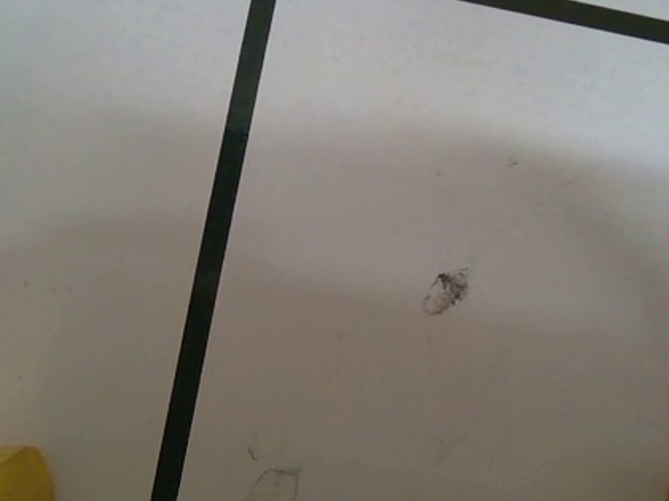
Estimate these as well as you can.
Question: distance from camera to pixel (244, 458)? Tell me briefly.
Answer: The photo places pixel (244, 458) at a depth of 9.7 cm.

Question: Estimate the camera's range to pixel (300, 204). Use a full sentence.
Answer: From where the picture was taken, pixel (300, 204) is about 9.9 cm away.

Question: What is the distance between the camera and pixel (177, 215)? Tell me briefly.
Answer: Measured from the camera, pixel (177, 215) is 9.9 cm away.

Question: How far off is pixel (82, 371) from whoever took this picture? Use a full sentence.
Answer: Seen from the camera, pixel (82, 371) lies at a depth of 9.7 cm.

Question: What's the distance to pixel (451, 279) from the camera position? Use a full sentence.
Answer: From where the picture was taken, pixel (451, 279) is about 9.9 cm away.

